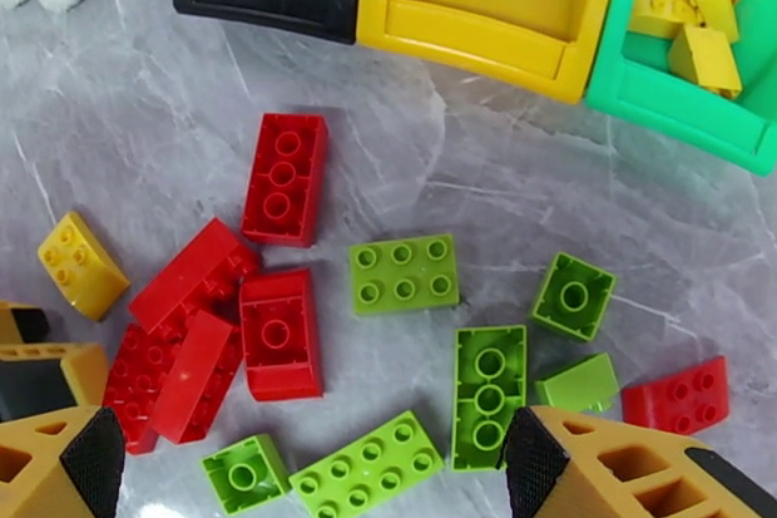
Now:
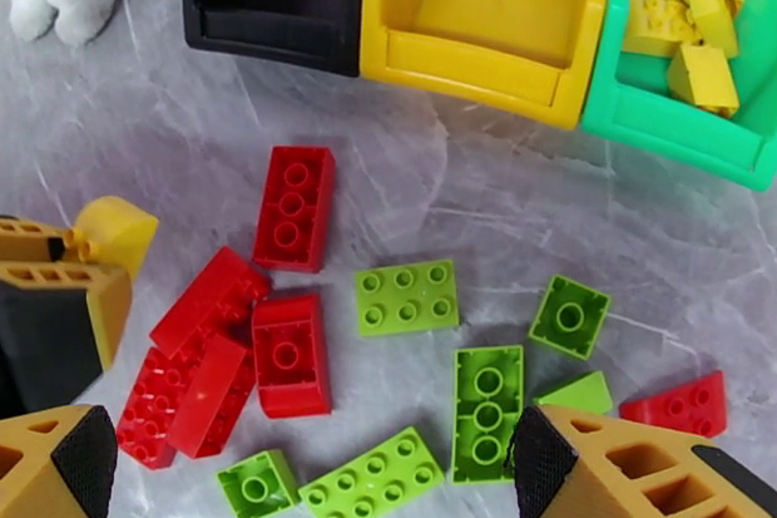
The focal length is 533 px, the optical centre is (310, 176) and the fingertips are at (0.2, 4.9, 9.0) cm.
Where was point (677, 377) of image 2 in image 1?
[679, 361]
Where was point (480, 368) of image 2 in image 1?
[481, 348]
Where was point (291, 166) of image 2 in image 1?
[282, 134]
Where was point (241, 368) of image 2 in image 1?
[226, 346]
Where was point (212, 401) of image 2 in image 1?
[196, 383]
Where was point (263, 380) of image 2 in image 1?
[252, 360]
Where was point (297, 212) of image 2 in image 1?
[289, 183]
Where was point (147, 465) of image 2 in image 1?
[129, 451]
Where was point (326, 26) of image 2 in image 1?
out of view
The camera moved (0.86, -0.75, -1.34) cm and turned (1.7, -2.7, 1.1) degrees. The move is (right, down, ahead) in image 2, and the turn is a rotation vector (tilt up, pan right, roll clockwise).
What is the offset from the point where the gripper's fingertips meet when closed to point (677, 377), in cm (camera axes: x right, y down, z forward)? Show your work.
Same point in image 1: (679, 361)
Lens distortion: small
With the camera's turn undone = (679, 361) rotated by (-1.7, 2.7, -1.1) degrees = (726, 378)
Disparity in x = 726 − 677 = 49 px
Pixels from centre = 726 − 310 = 416 px
Depth = (focal length × move right − pixels from centre × move ahead) / disparity = (533 × 0.86 − 416 × (-1.34)) / 49 = (458.38 − (-557.44)) / 49 = 1015.82 / 49 = 20.7 cm
Right of the camera ≈ 19.1 cm
Down from the camera ≈ 10.4 cm
Offset = (right, down, depth) − fingertips = (19.1, 10.4, 20.7) − (0.2, 4.9, 9.0) = (18.9, 5.5, 11.7) cm
Between the fingers? no
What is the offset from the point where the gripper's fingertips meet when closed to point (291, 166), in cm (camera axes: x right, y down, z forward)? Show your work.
Same point in image 1: (282, 134)
Lens distortion: small
With the camera's turn undone = (282, 134) rotated by (-1.7, 2.7, -1.1) degrees = (307, 150)
Disparity in x = 307 − 291 = 16 px
Pixels from centre = 307 − 310 = -3 px
Depth = (focal length × move right − pixels from centre × move ahead) / disparity = (533 × 0.86 − (-3) × (-1.34)) / 16 = (458.38 − 4.02) / 16 = 454.36 / 16 = 28.4 cm
Right of the camera = (x − centre x) × depth / focal length = (291 − 310) × 28.4 / 533 = -1.0 cm
Down from the camera = (y − centre y) × depth / focal length = (166 − 176) × 28.4 / 533 = -0.5 cm
Offset = (right, down, depth) − fingertips = (-1.0, -0.5, 28.4) − (0.2, 4.9, 9.0) = (-1.2, -5.4, 19.4) cm
Between the fingers? no
